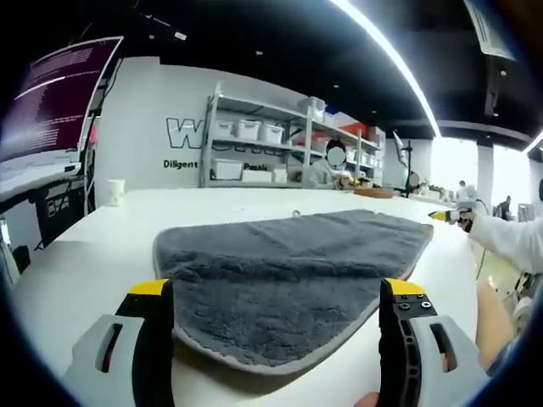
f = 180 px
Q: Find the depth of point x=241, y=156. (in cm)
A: 283.9 cm
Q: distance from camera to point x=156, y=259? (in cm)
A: 19.6 cm
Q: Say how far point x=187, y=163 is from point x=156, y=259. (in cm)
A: 256.5 cm
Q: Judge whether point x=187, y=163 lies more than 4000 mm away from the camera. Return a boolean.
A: False
